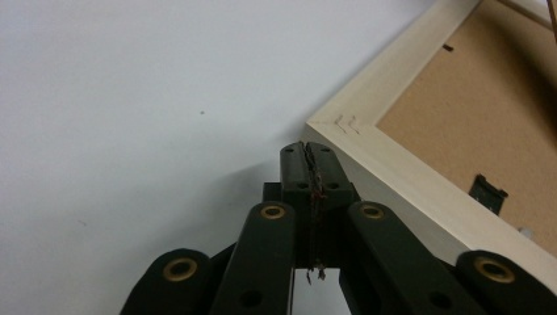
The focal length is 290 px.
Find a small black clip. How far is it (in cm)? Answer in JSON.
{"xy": [490, 193], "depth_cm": 14.2}
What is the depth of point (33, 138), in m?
0.12
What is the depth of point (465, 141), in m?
0.16
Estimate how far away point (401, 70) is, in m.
0.16
